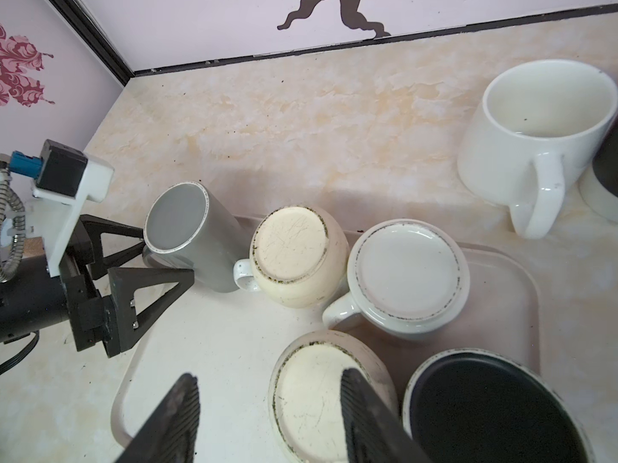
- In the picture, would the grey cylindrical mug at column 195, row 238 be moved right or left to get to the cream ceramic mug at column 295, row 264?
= right
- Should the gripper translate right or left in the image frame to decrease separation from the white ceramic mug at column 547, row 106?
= right
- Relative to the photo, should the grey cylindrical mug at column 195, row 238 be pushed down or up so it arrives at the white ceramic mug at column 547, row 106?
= up
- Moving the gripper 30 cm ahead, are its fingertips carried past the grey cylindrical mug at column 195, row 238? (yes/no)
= yes
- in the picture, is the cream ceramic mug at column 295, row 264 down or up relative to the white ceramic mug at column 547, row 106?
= down
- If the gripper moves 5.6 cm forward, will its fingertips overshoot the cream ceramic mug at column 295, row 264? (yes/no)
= no
